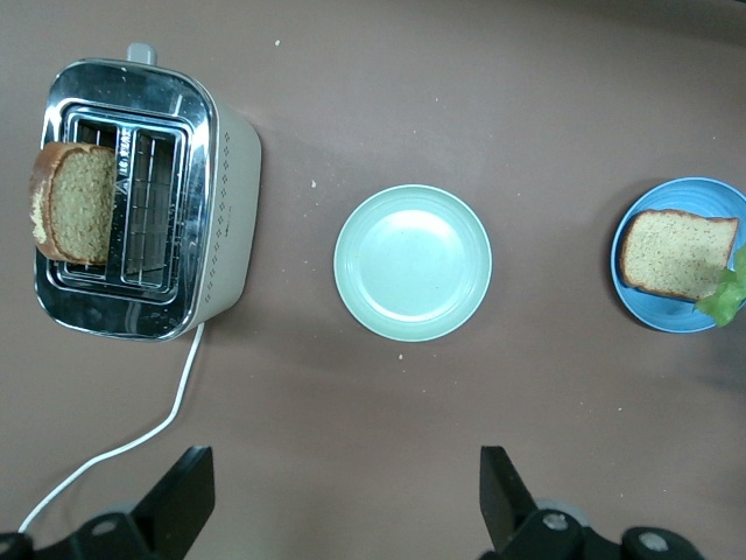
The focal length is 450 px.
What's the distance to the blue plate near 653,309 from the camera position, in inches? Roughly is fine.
approximately 23 in
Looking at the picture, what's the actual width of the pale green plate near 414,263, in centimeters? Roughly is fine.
approximately 20 cm
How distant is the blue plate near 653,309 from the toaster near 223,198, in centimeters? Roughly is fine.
approximately 55 cm
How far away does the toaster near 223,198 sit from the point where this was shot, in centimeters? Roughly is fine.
approximately 44 cm
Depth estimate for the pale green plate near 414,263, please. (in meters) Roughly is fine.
approximately 0.59 m
